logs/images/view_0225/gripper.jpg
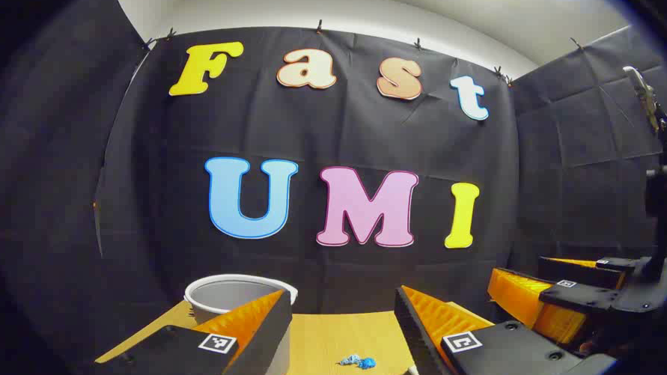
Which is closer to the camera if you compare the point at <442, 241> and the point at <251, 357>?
The point at <251, 357> is nearer the lens.

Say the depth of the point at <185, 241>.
That's 73.1 cm.

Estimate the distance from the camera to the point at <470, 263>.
I'd say 78.0 cm.

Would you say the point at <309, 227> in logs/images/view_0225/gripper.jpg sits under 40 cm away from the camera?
no

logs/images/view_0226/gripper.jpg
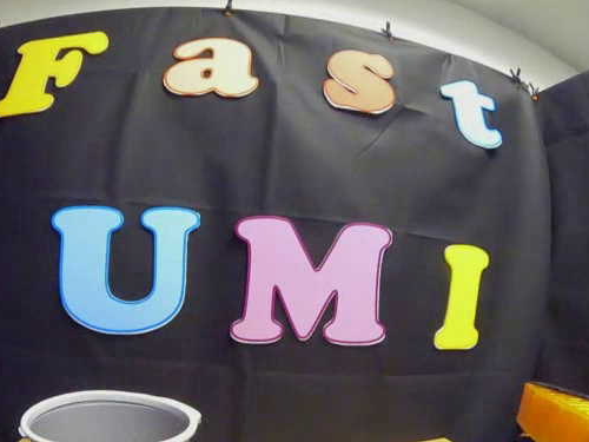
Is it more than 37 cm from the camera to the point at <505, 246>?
yes

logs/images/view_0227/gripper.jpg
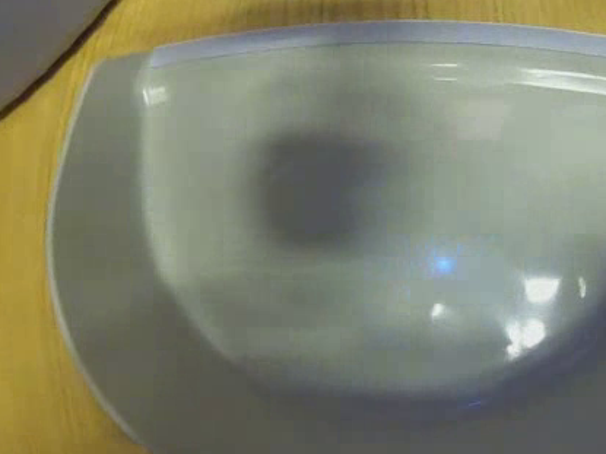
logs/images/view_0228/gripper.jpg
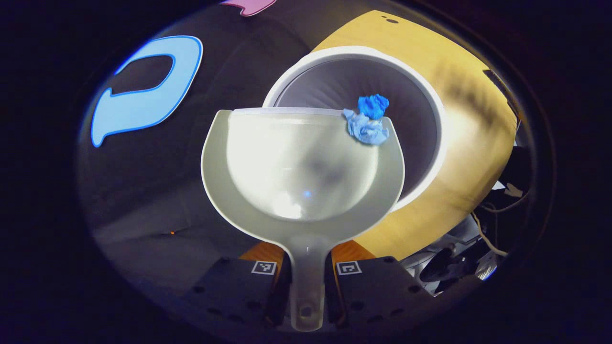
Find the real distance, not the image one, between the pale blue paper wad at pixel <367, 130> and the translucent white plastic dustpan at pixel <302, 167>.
It's about 8.1 cm.

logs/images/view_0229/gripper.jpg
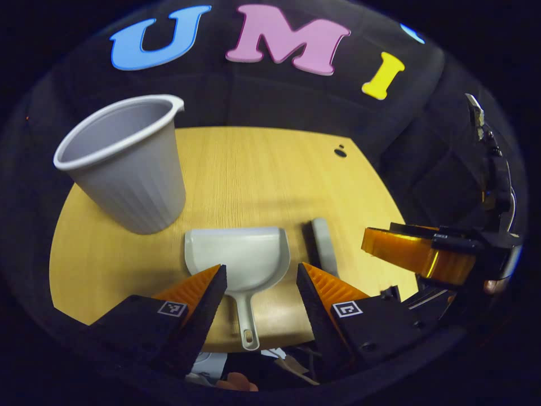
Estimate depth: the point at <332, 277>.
I'd say 11.6 cm.

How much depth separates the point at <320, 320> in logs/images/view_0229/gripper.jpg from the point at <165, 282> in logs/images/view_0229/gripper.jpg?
Looks like 13.8 cm.

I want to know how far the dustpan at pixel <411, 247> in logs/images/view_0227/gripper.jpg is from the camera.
Maybe 14.7 cm.

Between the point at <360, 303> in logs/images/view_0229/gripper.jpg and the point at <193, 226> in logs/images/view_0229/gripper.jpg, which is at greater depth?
The point at <193, 226> in logs/images/view_0229/gripper.jpg is the farther one.

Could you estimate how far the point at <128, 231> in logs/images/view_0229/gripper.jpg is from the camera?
It's roughly 24.5 cm from the lens.

